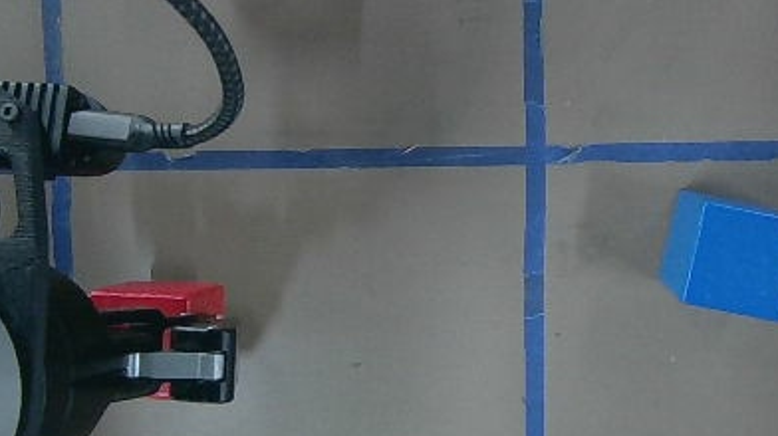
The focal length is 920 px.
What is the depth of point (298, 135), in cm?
47.3
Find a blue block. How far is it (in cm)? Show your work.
Position in the image: (731, 260)
Opposite edges: (720, 309), (744, 205)
Span in the image = √((744 − 720)² + (309 − 205)²) = 107 px
Real span ≈ 4.9 cm
Depth = focal length × real span ÷ span in the image = 920 × 4.9 ÷ 107 = 42.1 cm
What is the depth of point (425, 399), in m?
0.488
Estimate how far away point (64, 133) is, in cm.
31.0
